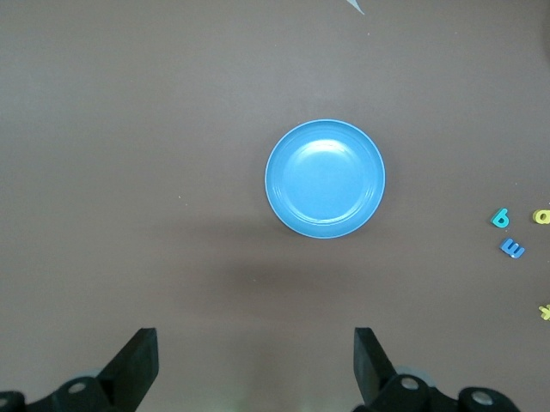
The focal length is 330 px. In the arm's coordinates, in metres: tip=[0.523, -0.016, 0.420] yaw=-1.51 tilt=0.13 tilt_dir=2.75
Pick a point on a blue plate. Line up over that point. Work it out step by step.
Blue plate: at (325, 173)
Spot straight below the gripper: (285, 195)
Error right in the picture: about 0.067 m
Error up in the picture: about 0.035 m
Picture right, in the arm's axes = (cos(yaw), sin(yaw)) = (cos(-1.51), sin(-1.51)) = (0.061, -0.998)
Picture up, in the arm's axes = (-sin(yaw), cos(yaw)) = (0.998, 0.061)
Move = error right * picture right + error up * picture up = 0.067 * (0.061, -0.998) + 0.035 * (0.998, 0.061) = (0.039, -0.065) m
New position = tip + move = (0.523, -0.016) + (0.039, -0.065) = (0.562, -0.081) m
Length of the move = sqrt(0.039^2 + (-0.065)^2) = 0.076 m
Lined up before the move (within 0.02 m)? 0.076 >= 0.02, so no
